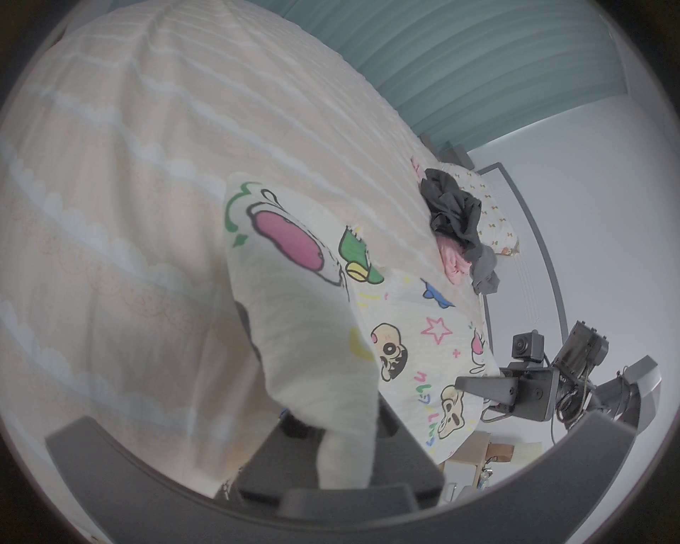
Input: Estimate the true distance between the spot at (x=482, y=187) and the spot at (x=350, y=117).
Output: ~46.2 inches
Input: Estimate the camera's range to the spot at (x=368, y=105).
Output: ~18.0 inches
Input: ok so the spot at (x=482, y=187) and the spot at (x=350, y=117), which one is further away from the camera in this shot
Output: The spot at (x=482, y=187)
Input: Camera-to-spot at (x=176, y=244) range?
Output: ~3.4 inches
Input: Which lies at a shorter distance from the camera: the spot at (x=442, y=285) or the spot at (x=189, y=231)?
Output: The spot at (x=189, y=231)
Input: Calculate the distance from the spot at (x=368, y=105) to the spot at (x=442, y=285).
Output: ~23.1 inches
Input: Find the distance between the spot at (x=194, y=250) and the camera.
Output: ~3.7 inches
